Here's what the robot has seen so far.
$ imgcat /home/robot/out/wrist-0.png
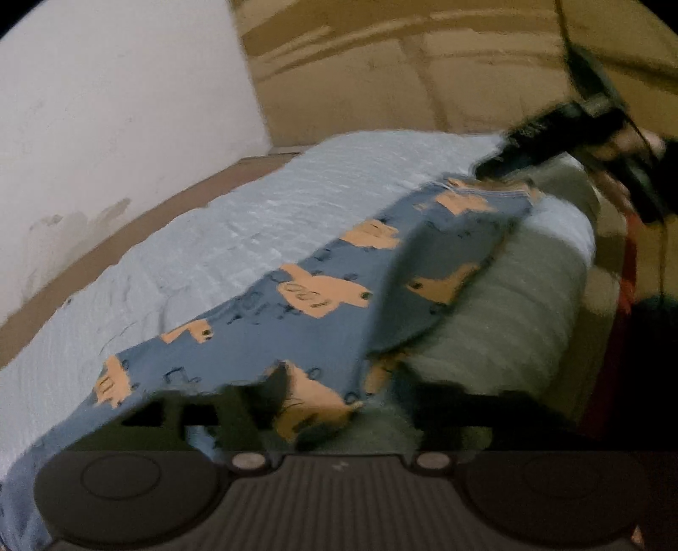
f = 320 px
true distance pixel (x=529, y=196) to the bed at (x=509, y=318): 17.5 cm.
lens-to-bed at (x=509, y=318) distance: 16.2 cm.
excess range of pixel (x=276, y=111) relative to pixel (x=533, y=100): 68.7 cm.
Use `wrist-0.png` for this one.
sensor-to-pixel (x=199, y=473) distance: 5.2 cm.
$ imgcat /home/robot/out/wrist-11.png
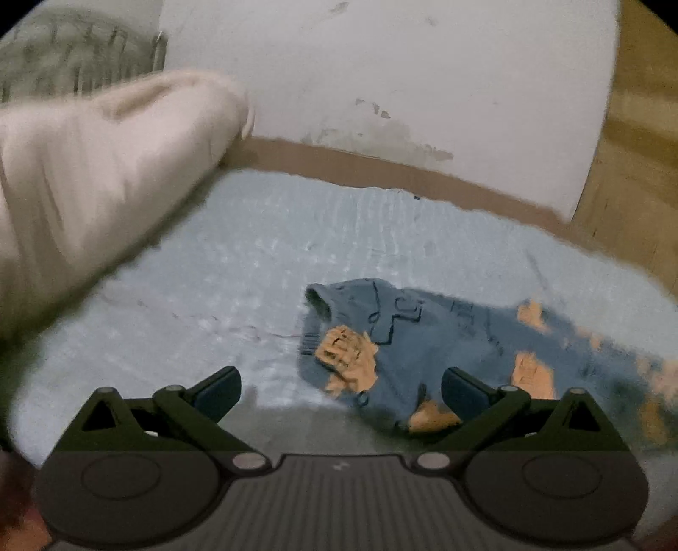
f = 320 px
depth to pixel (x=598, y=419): 6.3 cm.
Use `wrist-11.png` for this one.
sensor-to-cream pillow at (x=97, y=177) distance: 20.8 cm.
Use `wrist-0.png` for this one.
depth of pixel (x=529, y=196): 26.2 cm.
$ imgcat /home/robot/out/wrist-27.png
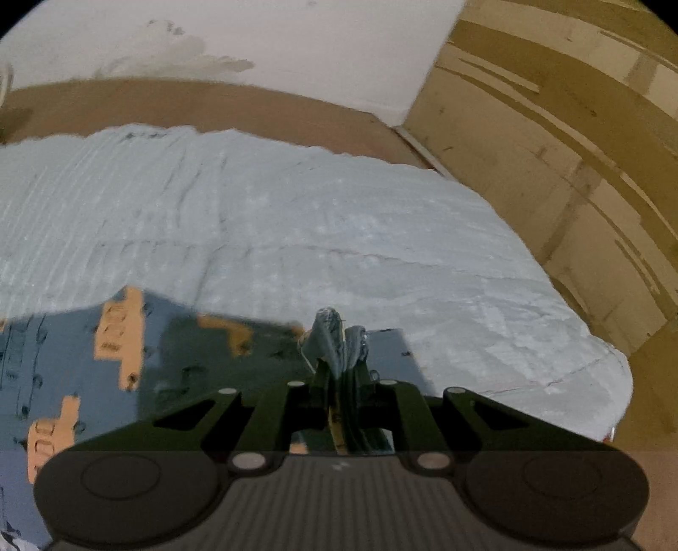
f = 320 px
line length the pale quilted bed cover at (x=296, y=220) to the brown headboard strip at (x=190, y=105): 65.4 cm.
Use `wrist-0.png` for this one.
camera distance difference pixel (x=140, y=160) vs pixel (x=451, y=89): 37.4 cm.
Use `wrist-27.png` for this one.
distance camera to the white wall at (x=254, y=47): 87.9 cm.
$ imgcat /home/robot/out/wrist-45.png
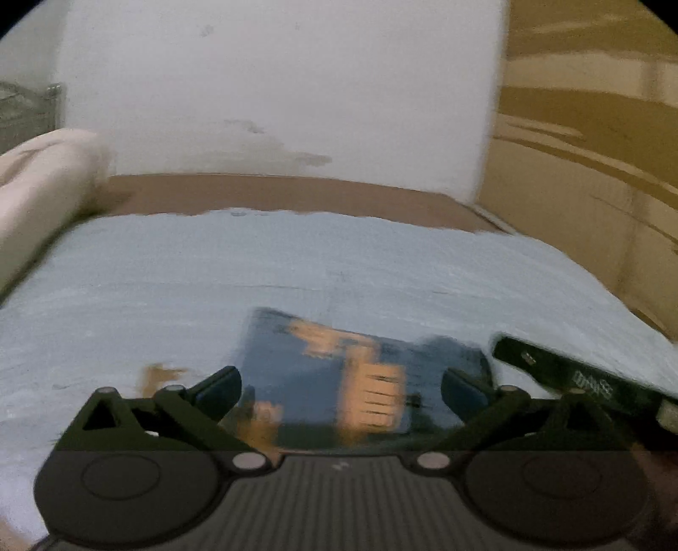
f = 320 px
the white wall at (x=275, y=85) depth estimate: 108.4 cm.
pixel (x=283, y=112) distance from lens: 115.1 cm.
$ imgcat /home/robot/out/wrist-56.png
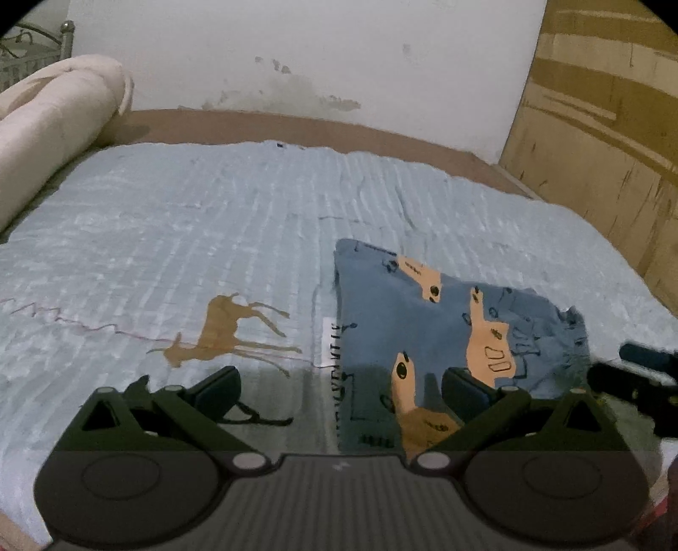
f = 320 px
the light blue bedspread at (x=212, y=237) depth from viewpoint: 27.1 cm.
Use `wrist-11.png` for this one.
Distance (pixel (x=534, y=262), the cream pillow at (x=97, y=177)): 60.4 cm.
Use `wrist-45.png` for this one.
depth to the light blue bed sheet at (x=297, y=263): 44.1 cm.
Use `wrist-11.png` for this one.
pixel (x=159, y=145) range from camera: 28.9 cm.
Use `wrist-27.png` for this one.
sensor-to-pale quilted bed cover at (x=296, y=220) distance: 37.3 cm.
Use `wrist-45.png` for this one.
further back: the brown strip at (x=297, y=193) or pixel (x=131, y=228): The brown strip at (x=297, y=193).
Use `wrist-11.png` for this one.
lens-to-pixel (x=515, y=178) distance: 123.0 cm.
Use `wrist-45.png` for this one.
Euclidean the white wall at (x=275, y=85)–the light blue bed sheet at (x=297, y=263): 107.2 cm.
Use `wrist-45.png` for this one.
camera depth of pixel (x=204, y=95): 106.2 cm.
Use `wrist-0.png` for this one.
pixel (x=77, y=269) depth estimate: 80.0 cm.
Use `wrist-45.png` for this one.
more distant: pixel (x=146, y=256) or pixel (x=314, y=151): Pixel (x=314, y=151).
